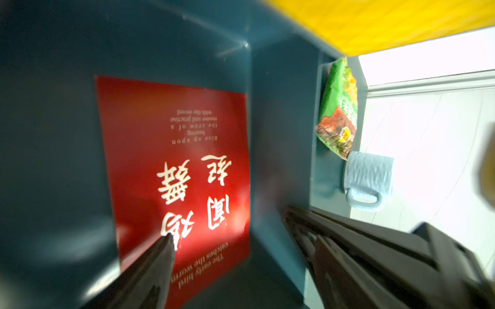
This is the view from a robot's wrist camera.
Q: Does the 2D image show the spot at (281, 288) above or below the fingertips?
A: The spot at (281, 288) appears below the fingertips in the 2D image.
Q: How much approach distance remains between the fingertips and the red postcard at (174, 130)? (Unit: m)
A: Close to 0.031 m.
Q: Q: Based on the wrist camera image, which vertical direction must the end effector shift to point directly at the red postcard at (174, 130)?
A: Up.
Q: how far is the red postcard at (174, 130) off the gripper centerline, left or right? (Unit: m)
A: 0.040 m to the left, roughly.
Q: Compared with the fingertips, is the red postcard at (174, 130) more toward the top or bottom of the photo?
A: The red postcard at (174, 130) is nearer the top of the photo than the fingertips.
